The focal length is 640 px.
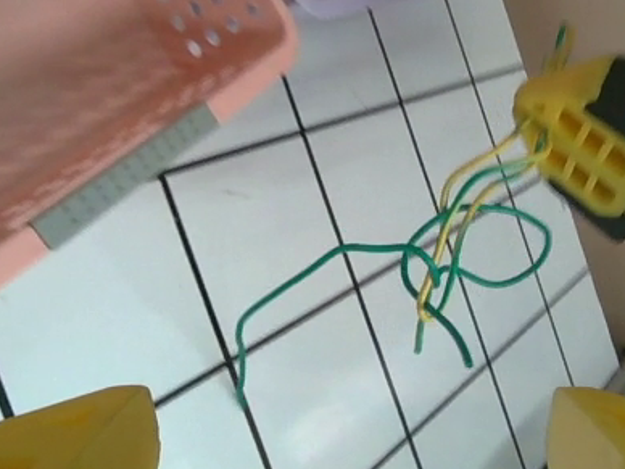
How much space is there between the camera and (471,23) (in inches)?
20.66

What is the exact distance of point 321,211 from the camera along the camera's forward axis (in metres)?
0.384

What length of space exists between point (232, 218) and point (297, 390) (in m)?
0.100

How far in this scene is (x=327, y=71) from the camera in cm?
40.4

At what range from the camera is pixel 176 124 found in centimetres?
23.0

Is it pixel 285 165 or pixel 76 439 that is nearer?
pixel 76 439

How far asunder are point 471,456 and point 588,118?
0.286 meters

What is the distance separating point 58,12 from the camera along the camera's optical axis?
290 mm

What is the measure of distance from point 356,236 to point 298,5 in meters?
0.161

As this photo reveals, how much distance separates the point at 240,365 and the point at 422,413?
0.479 feet

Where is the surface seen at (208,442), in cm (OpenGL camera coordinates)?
(-4.9, -9.9, -31.6)

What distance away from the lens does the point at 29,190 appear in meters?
0.263

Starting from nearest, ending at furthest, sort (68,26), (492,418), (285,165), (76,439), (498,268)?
1. (76,439)
2. (68,26)
3. (285,165)
4. (492,418)
5. (498,268)

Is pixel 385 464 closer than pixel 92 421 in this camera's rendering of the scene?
No

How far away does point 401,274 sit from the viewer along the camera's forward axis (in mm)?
419

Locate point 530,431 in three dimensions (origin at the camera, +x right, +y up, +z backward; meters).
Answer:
(0.168, -0.150, -0.493)

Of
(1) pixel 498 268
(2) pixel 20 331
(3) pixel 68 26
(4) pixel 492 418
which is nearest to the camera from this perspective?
(2) pixel 20 331

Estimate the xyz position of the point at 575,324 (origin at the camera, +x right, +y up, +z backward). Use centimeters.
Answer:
(23.5, -8.0, -56.2)

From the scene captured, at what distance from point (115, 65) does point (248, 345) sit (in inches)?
6.12

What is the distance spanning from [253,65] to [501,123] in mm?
332

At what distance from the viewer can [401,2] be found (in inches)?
18.33

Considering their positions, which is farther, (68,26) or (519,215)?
(519,215)

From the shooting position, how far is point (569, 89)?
0.238 metres
